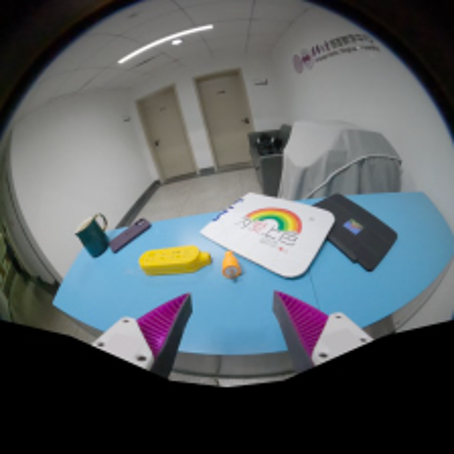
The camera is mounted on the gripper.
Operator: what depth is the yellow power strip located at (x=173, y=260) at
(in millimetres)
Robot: About 358 millimetres.
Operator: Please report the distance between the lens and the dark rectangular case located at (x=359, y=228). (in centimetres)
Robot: About 33.9 centimetres.
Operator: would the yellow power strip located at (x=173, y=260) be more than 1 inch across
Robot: Yep.
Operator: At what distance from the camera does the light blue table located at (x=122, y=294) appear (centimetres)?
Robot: About 34.0 centimetres.
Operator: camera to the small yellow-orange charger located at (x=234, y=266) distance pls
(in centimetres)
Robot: About 32.1 centimetres.
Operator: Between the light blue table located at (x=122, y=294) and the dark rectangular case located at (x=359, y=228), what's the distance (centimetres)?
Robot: About 58.6 centimetres.
